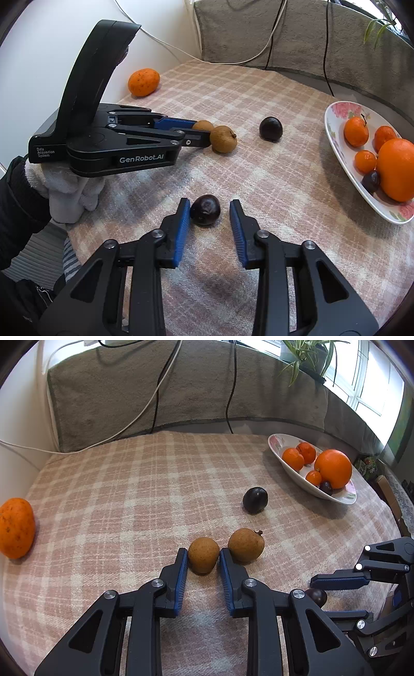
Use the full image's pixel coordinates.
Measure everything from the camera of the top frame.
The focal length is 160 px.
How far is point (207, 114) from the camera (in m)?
0.218
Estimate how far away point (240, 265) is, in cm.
9.8
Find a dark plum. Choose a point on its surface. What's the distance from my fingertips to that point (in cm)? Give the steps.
Where the fingertips would meet: pixel (209, 207), depth ≈ 12.9 cm
Dark plum: pixel (205, 210), depth ≈ 11.0 cm
Forward = object depth − fingertip depth = 11.0 − 12.9 = -1.9 cm
Right of the fingertips ≈ -0.3 cm
Down from the fingertips ≈ -0.3 cm
Distance = √(forward² + right² + down²) = √((-1.9)² + (-0.3)² + (-0.3)²) = 1.9 cm
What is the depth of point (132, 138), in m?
0.103
